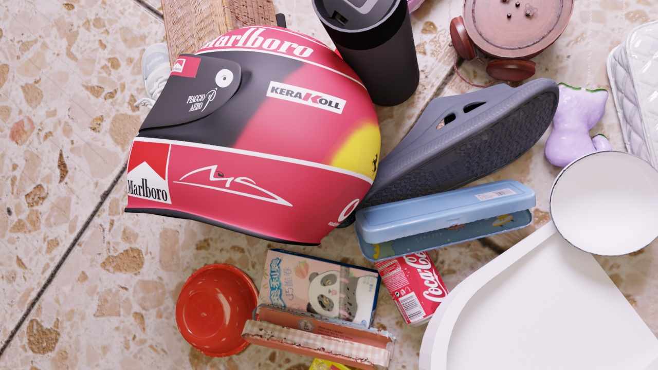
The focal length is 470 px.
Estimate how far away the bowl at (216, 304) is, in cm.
64.6
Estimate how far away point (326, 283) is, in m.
0.602
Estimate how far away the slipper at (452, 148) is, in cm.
57.3
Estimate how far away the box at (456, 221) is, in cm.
55.7
